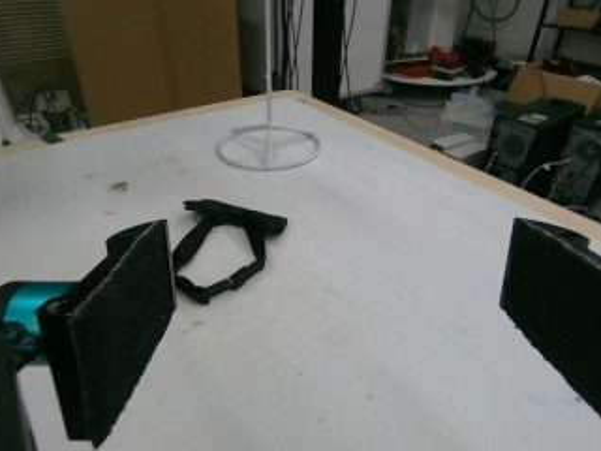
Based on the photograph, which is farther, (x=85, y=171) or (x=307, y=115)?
(x=307, y=115)

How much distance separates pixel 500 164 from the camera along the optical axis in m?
1.543

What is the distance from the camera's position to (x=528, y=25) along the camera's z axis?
278.7 cm

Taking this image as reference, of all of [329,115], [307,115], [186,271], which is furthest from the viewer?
[329,115]

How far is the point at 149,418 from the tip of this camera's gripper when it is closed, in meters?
0.185

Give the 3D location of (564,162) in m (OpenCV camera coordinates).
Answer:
(0.957, -0.228, 1.483)

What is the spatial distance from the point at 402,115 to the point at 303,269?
2410 millimetres

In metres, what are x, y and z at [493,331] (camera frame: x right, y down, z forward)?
(0.134, 0.074, 0.286)

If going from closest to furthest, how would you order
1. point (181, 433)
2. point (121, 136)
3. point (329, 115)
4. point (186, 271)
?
point (181, 433)
point (186, 271)
point (121, 136)
point (329, 115)

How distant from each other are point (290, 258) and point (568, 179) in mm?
1571

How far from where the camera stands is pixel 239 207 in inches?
15.26

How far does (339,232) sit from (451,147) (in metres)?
1.539

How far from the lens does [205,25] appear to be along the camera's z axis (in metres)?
1.903

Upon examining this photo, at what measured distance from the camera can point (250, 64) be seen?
2.341 metres

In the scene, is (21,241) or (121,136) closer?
(21,241)

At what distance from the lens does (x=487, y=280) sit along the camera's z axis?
1.081ft

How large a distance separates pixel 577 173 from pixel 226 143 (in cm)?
147.7

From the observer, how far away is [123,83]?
1873mm

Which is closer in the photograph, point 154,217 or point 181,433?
point 181,433

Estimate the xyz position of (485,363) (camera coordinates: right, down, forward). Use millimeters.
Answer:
(119, 89, 264)

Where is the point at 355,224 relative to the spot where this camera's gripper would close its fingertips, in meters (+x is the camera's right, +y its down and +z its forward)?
(0.046, -0.007, 0.282)

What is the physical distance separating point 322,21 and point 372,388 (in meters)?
1.362

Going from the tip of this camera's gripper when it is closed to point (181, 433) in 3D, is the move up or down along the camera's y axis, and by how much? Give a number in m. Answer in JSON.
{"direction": "down", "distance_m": 0.109}

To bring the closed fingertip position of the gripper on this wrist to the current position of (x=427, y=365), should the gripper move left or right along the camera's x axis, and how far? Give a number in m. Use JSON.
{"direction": "right", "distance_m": 0.074}

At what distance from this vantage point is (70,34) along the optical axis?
5.575 ft

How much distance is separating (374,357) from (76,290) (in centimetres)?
23.1

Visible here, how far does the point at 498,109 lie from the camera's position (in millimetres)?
2479
